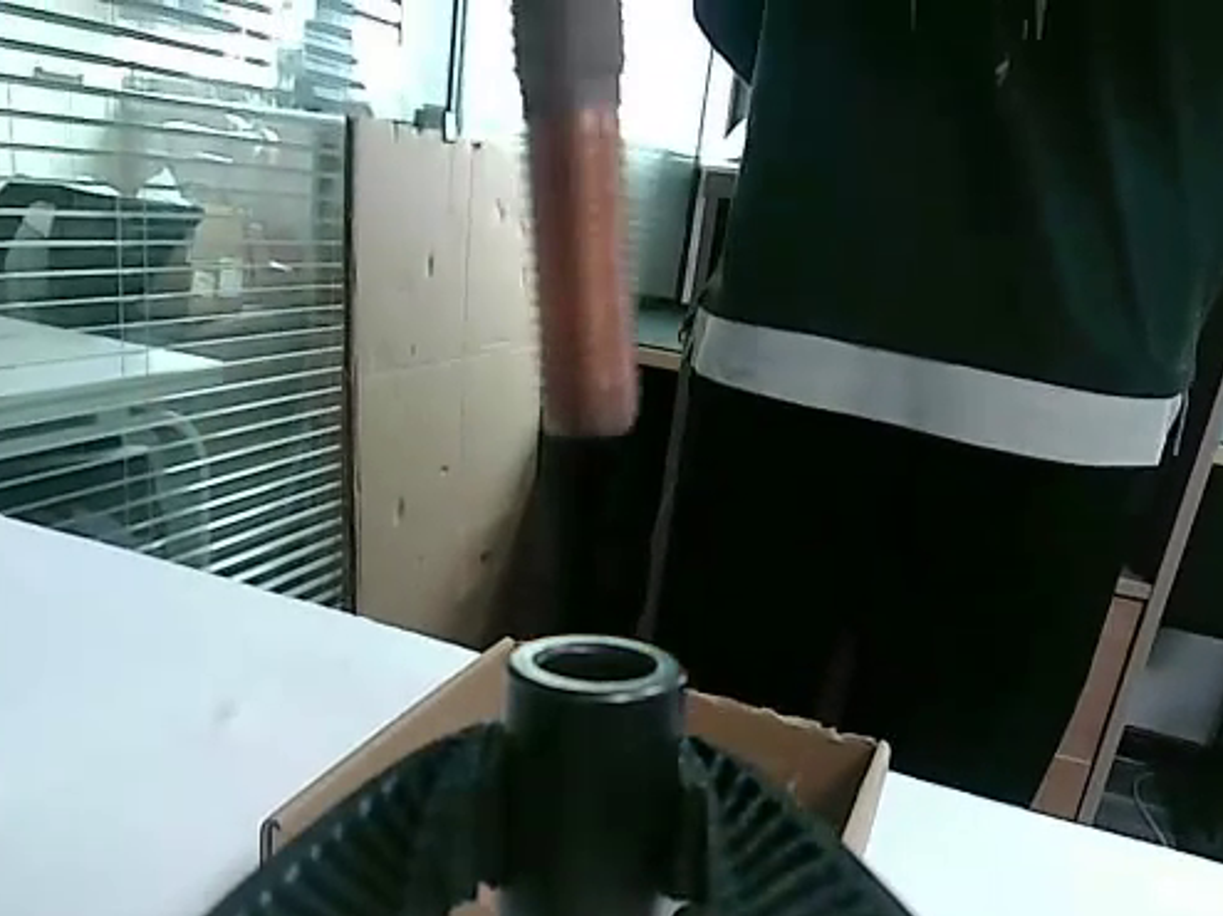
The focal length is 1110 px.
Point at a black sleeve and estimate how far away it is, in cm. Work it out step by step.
Pixel: (592, 867)
Endpoints: (513, 823), (682, 823)
Size in pixels = 682 - 513 = 169 px
Real size ≈ 2.0 cm
Depth = focal length × real size / size in pixels = 1110 × 2.0 / 169 = 13.1 cm
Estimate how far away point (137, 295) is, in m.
0.984
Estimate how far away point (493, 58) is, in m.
1.342
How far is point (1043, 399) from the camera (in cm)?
75.0
